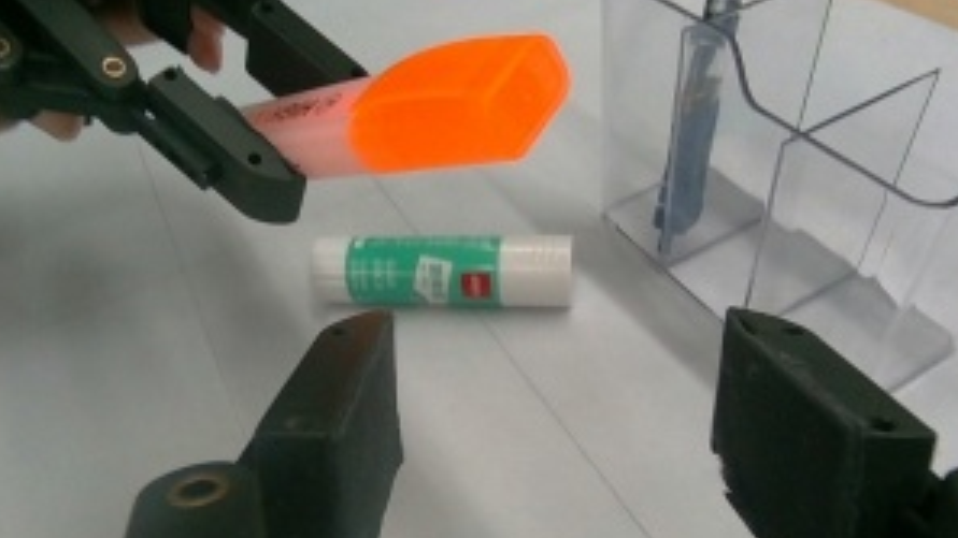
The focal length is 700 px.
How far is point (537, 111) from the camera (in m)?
0.125
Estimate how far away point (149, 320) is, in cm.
27.8
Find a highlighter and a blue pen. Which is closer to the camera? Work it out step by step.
Highlighter: at (456, 107), depth ≈ 12.2 cm
Blue pen: at (698, 98), depth ≈ 20.1 cm
Comparison: 12.2 < 20.1
Answer: highlighter
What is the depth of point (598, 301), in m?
0.260
